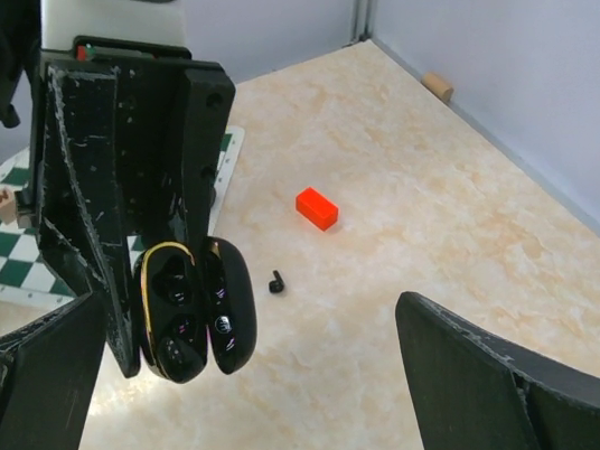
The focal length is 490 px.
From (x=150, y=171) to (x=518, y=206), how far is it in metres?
0.538

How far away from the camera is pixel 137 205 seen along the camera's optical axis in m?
0.229

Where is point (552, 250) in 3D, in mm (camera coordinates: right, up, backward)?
(298, -30, -592)

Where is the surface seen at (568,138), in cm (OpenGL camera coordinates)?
(33.7, 10.9, -63.6)

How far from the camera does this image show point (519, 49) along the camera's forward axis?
2.126 ft

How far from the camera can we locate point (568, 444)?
2.72 inches

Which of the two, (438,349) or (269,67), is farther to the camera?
(269,67)

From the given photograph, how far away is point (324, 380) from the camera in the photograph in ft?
1.601

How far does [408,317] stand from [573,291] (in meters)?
0.502

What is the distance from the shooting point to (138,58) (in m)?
0.184

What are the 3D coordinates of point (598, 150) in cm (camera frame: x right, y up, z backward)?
(35.7, 8.9, -60.6)

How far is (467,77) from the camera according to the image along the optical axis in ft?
2.456

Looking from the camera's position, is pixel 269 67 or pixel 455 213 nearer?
pixel 455 213

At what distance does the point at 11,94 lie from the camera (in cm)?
25.9

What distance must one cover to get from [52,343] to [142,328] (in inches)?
3.27

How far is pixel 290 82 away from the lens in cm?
78.7

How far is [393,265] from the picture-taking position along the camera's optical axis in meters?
0.574

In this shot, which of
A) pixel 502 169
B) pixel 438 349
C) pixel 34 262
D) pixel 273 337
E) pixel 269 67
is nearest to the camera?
pixel 438 349

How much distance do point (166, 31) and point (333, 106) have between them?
1.883ft

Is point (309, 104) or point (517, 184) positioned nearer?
point (517, 184)

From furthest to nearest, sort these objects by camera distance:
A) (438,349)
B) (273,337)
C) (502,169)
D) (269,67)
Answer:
(269,67), (502,169), (273,337), (438,349)

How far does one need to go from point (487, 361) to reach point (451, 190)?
582mm

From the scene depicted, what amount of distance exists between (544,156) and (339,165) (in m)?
0.275
